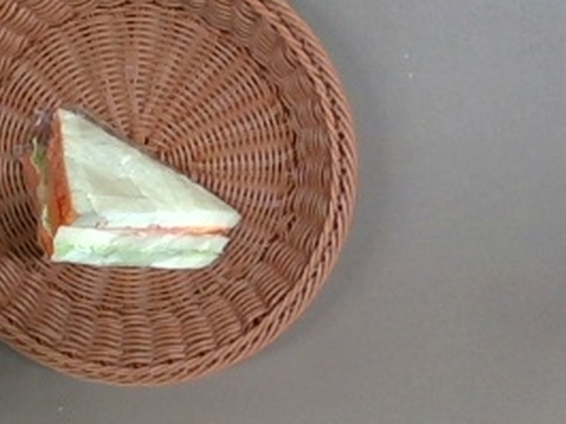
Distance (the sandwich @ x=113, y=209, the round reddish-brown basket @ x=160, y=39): 0.139 m
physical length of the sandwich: 0.140 m
